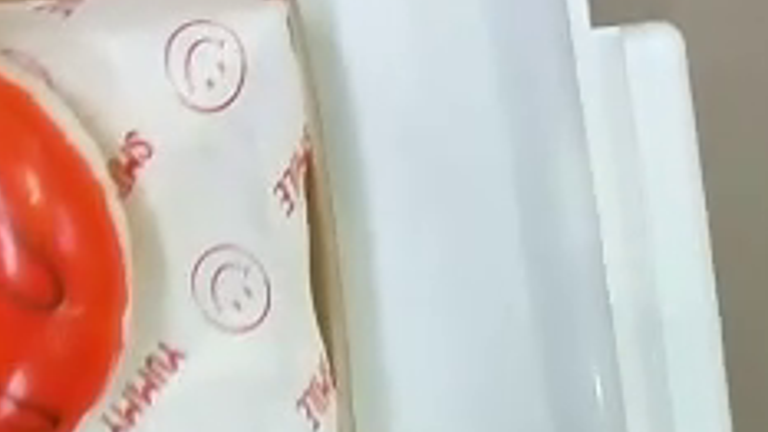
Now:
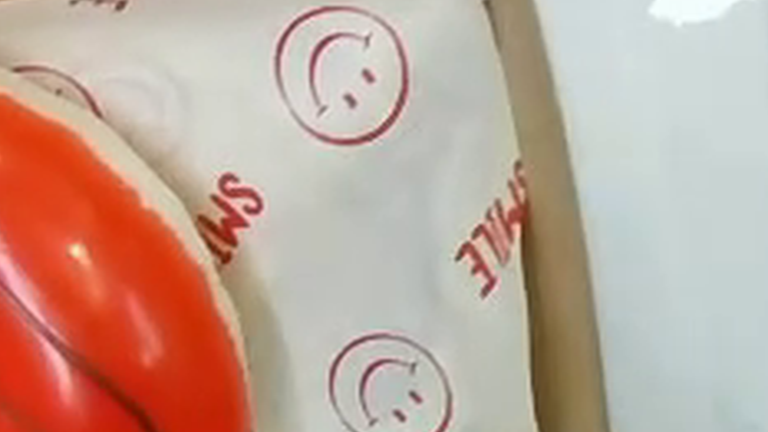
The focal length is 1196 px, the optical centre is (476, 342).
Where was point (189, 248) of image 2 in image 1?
[97, 175]
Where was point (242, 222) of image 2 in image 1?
[139, 164]
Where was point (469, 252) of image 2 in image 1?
[281, 188]
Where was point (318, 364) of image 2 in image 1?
[185, 266]
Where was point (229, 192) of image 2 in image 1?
[131, 143]
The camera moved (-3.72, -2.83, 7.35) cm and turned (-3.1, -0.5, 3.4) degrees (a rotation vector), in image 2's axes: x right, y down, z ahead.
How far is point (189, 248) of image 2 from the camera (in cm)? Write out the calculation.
Match in image 1: (97, 175)
Lens distortion: too large to triangulate
Estimated depth ≈ 14.5 cm
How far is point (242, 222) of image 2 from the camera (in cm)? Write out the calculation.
Match in image 1: (139, 164)
Lens distortion: too large to triangulate
Estimated depth ≈ 15.7 cm
